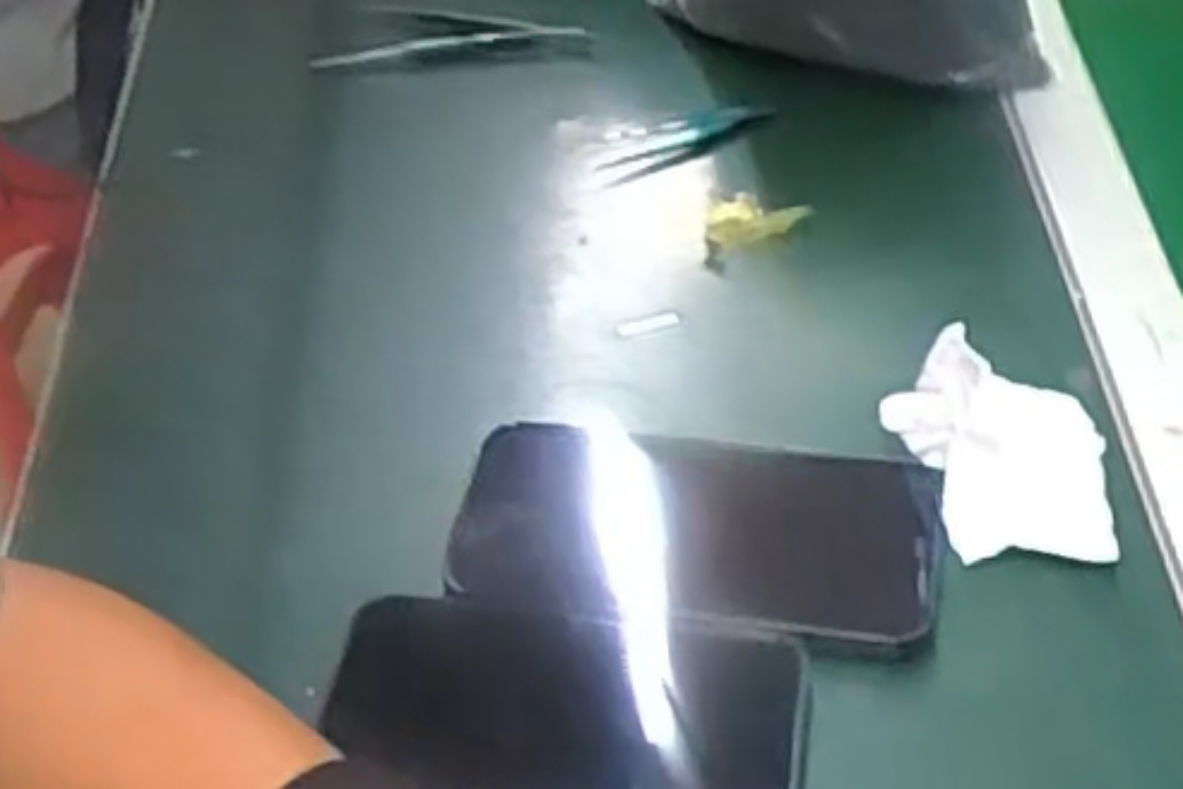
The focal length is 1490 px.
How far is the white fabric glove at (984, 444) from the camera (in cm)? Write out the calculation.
Edge pixels: (955, 322), (1094, 564)
Real size across the line of sight ≈ 9.5 cm
Size in pixels = √((1094 - 955)² + (564 - 322)²) = 279 px
Depth = focal length · real size / size in pixels = 1490 · 9.5 / 279 = 50.7 cm
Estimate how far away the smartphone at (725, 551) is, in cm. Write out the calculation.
Edge pixels: (459, 508), (938, 561)
Real size across the line of sight ≈ 16.4 cm
Size in pixels = √((938 - 459)² + (561 - 508)²) = 482 px
Depth = focal length · real size / size in pixels = 1490 · 16.4 / 482 = 50.7 cm
